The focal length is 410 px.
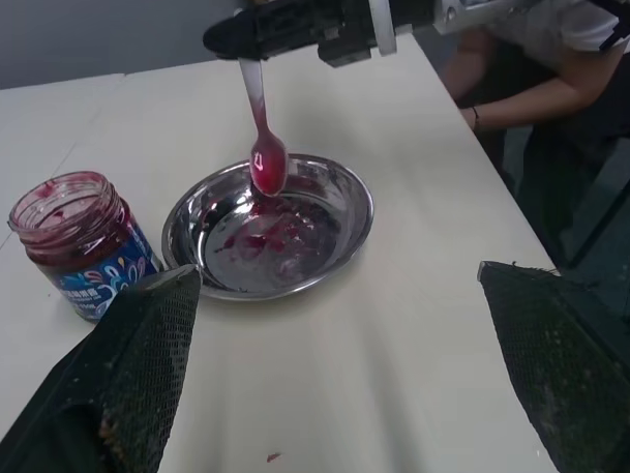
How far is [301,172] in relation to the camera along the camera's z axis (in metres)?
0.300

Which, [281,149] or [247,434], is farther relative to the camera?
[281,149]

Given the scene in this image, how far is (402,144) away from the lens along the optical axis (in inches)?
13.85

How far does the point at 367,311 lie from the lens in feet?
0.763

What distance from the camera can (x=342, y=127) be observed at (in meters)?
0.383

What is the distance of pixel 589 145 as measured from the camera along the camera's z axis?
85.0 centimetres

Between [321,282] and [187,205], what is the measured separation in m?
0.115

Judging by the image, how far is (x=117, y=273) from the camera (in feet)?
0.719

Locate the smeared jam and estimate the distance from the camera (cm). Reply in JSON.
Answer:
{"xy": [250, 239], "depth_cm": 28.0}

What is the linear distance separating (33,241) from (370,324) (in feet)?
0.584

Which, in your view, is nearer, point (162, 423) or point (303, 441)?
point (162, 423)

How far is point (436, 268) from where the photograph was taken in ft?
0.818

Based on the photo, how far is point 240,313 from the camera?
0.790ft

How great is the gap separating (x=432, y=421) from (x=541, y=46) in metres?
0.834

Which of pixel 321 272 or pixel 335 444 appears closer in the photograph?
pixel 335 444

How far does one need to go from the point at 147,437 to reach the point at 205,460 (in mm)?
138

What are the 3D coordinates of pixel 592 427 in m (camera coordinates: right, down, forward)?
(0.044, 0.030, 0.064)

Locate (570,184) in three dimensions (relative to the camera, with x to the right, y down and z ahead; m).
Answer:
(0.558, -0.113, 0.894)
